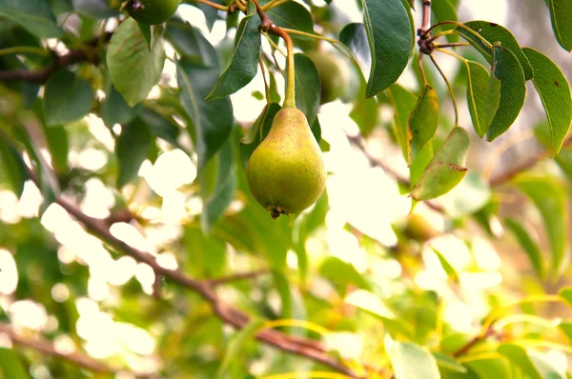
### How far do you reckon the leaf stem at (449, 88) is from the leaf at (204, 109)?
21.5 centimeters

### How far do you reckon the small green fruit at (287, 166) is from the brown branch at (237, 277)?
50.6 centimeters

### How far do you reckon point (44, 256) is from point (511, 69)?
84.8 centimeters

### How far do you reckon point (478, 308) is from point (370, 4)?
60.3 centimeters

### Hey, which is nearer the camera, the small green fruit at (287, 166) or the brown branch at (237, 277)?
The small green fruit

### Depth order question: does the leaf stem at (449, 88) come after the leaf at (204, 109) going away from the camera?
No

